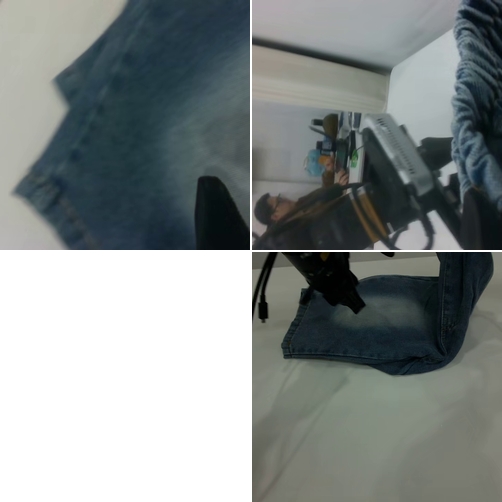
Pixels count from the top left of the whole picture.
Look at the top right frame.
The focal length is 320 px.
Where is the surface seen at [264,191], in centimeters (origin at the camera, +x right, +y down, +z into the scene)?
(-93.3, 55.8, 265.8)

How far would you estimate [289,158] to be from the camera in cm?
273.1

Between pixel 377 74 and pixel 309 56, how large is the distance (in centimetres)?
22.6

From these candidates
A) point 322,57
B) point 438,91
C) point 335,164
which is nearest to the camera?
point 438,91

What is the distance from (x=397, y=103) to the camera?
2.884 feet

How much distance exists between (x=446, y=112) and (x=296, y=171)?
92.27 inches

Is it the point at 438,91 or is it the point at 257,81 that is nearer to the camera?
the point at 438,91

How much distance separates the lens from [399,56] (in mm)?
952

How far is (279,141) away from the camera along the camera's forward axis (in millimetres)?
2701

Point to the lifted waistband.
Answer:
[485, 88]

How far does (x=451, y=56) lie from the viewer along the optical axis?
609 millimetres

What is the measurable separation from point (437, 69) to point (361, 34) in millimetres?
259

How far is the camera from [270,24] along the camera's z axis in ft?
2.642

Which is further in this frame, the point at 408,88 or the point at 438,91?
the point at 408,88

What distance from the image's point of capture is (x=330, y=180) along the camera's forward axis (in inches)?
96.98

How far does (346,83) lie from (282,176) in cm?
194.9

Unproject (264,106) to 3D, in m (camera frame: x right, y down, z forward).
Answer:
(-0.936, -0.149, 2.655)

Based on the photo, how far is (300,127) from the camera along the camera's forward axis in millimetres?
2764
